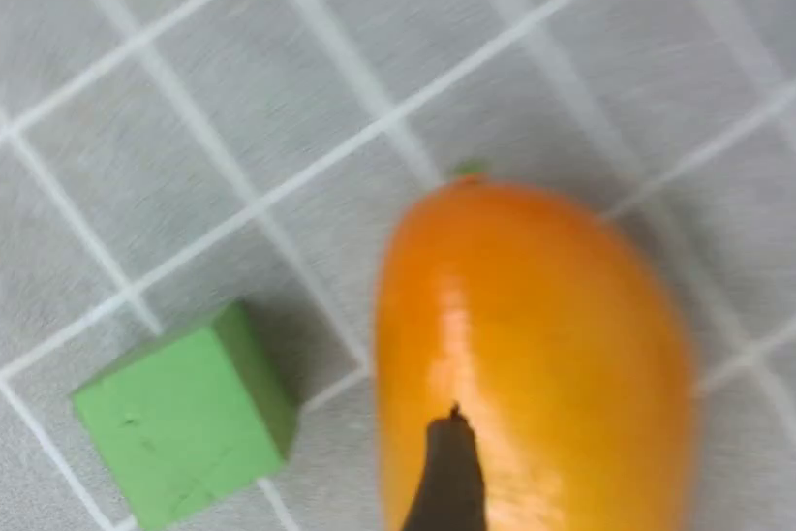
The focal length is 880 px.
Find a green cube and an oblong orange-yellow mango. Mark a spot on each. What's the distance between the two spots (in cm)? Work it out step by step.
Green cube: pixel (186, 412), depth ~ 18.2 cm
Oblong orange-yellow mango: pixel (530, 372), depth ~ 16.0 cm
Difference in the image plane ~ 6.7 cm
Depth difference = 18.2 - 16.0 = 2.2 cm
Distance = sqrt(difference in the image plane**2 + depth difference**2) = sqrt(6.7**2 + 2.2**2) = 7.1 cm
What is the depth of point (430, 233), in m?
0.171
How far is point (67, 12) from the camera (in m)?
0.214
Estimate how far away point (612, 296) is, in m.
0.168
